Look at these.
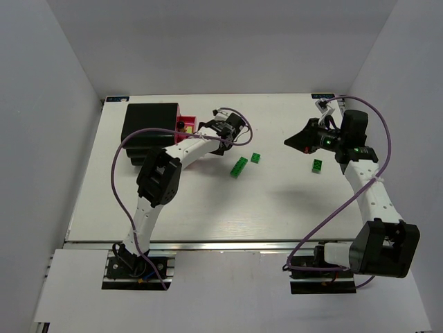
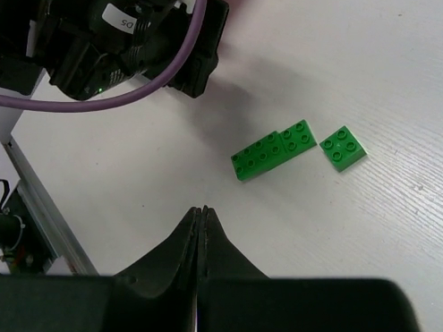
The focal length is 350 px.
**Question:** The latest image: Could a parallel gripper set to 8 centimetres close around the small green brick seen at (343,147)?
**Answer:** yes

